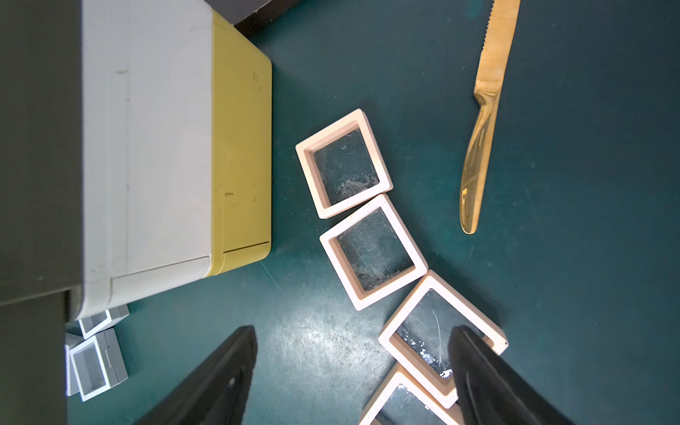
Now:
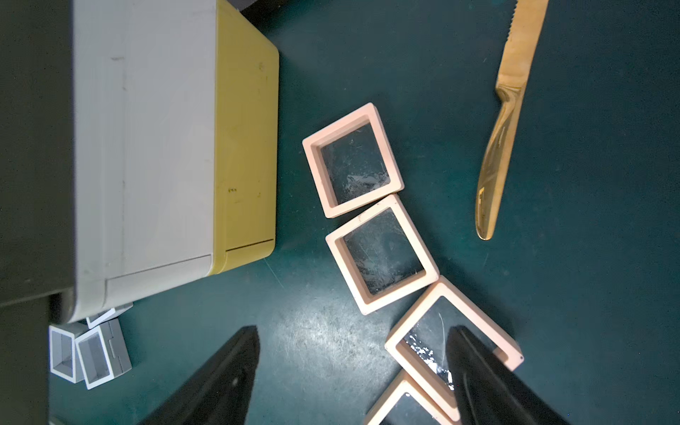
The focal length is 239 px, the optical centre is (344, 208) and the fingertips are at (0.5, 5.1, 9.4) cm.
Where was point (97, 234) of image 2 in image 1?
[104, 235]
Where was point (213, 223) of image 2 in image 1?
[211, 226]
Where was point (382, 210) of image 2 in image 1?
[373, 210]
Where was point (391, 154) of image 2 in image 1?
[379, 156]
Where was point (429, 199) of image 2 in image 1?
[416, 197]
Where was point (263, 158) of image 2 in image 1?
[258, 163]
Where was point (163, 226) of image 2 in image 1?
[164, 228]
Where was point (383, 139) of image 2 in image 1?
[371, 142]
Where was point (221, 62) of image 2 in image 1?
[217, 73]
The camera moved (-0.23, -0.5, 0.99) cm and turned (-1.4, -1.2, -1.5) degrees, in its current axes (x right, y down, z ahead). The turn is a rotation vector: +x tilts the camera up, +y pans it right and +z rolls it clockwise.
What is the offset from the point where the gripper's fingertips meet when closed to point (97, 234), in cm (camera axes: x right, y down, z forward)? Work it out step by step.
Same point in image 1: (104, 235)
Lens distortion: small
Corrected for the turn = (104, 235) rotated by (1.4, 1.2, 1.5) degrees = (114, 223)
Disparity in x = 114 - 97 = 17 px
Pixels from centre = 114 - 344 = -230 px
Depth = (focal length · move right - pixels from centre · move ahead) / disparity = (239 · (-0.23) - (-230) · 0.99) / 17 = (-54.97 - (-227.7)) / 17 = 172.73 / 17 = 10.2 cm
Right of the camera = (x - centre x) · depth / focal length = (97 - 344) · 10.2 / 239 = -10.5 cm
Down from the camera = (y - centre y) · depth / focal length = (234 - 208) · 10.2 / 239 = 1.1 cm
From the fingertips = (right, down, depth) - fingertips = (-10.5, 1.1, 10.2) - (0.5, 5.1, 9.4) = (-11.0, -4.0, 0.8) cm
If I closed now, would that point be between the fingertips? no
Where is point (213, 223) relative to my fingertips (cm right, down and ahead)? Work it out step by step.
Same point in image 1: (211, 226)
Lens distortion: small
Corrected for the turn = (211, 226) rotated by (1.4, 1.2, 1.5) degrees = (217, 217)
Disparity in y = 217 - 223 = -6 px, too small to triangulate
Depth by eye ≈ 16.9 cm
Right of the camera = (x - centre x) · depth / focal length = (213 - 344) · 16.9 / 239 = -9.3 cm
Down from the camera = (y - centre y) · depth / focal length = (223 - 208) · 16.9 / 239 = 1.1 cm
From the fingertips = (right, down, depth) - fingertips = (-9.3, 1.1, 16.9) - (0.5, 5.1, 9.4) = (-9.8, -4.0, 7.5) cm
If I closed now, would that point be between the fingertips? no
